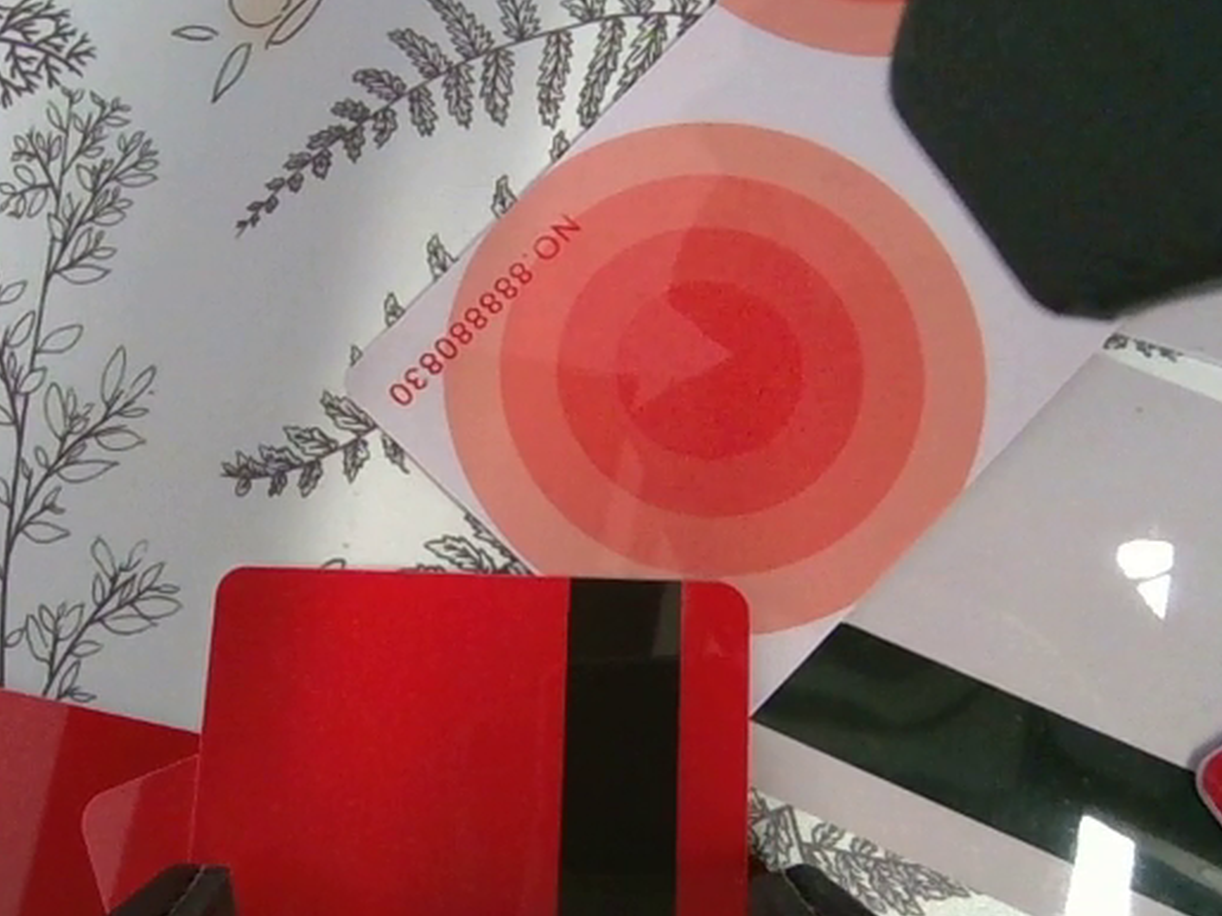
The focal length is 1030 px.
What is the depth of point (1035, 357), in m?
0.103
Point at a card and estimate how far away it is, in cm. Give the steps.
Position in the image: (727, 354)
Edges: (576, 145), (943, 507)
Size in pixels = √((943 - 576)² + (507 - 145)²) = 515 px
True size ≈ 5.4 cm
Distance from the camera = focal length · true size / size in pixels = 1030 · 5.4 / 515 = 10.8 cm
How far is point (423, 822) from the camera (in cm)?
9.8
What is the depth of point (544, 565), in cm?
10.4
